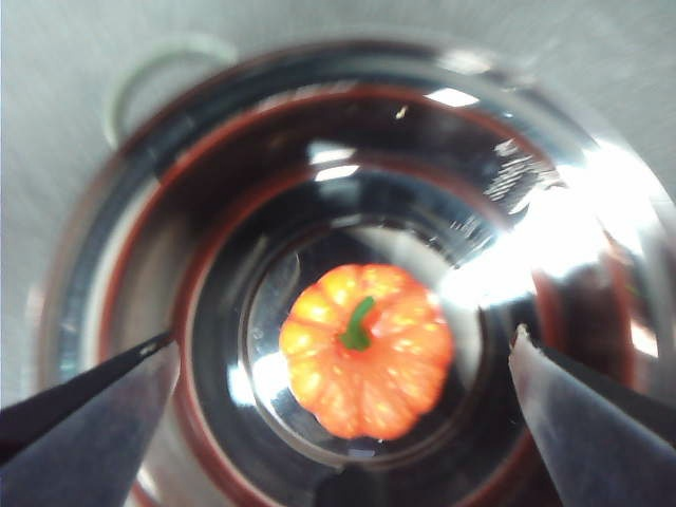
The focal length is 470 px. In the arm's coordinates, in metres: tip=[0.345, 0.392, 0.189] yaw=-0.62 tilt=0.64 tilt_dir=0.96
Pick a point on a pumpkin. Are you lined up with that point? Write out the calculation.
Pumpkin: pixel (365, 351)
Going straight down, the gripper lands at: (345, 356)
Error right in the image ≈ 0.008 m
Error up in the image ≈ 0.002 m
Image right, in the arm's axes = (cos(yaw), sin(yaw)) = (cos(-0.62), sin(-0.62)) = (0.814, -0.581)
Image up, in the arm's axes = (-sin(yaw), cos(yaw)) = (0.581, 0.814)
Move = error right × image right + error up × image up = 0.008 × (0.814, -0.581) + 0.002 × (0.581, 0.814) = (0.008, -0.003) m
New position = tip + move = (0.345, 0.392) + (0.008, -0.003) = (0.353, 0.389) m
Length of the move = √(0.008² + (-0.003)²) = 0.009 m
Lined up (within 0.02 m)? 0.009 < 0.02, so yes
